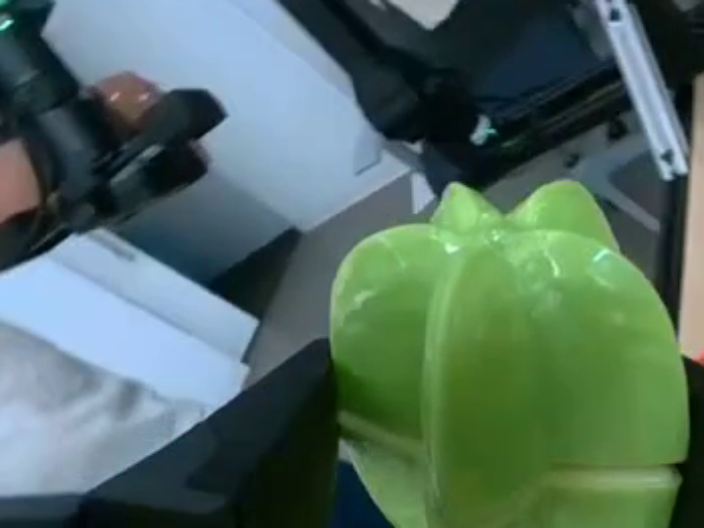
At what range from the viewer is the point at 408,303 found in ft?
0.285

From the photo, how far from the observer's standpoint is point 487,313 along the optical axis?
79 millimetres

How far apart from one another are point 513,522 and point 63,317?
3110 mm

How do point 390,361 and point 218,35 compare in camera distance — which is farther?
point 218,35

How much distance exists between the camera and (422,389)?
84mm

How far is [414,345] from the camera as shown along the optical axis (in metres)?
0.087

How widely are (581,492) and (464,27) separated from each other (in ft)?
5.792

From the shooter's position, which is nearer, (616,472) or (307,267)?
(616,472)

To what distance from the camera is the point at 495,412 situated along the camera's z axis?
80 millimetres

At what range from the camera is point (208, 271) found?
450.6cm

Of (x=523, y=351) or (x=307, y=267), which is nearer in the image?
(x=523, y=351)

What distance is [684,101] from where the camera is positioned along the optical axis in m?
0.512

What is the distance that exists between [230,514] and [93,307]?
3.189 m

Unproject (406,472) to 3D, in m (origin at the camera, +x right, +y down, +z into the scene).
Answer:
(0.008, 0.030, 0.093)

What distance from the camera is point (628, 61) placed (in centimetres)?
48.3

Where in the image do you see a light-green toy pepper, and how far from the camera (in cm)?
(503, 373), 8.0 cm

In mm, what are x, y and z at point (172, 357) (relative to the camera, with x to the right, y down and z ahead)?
(-812, 432, 3138)

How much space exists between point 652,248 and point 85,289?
9.725 ft
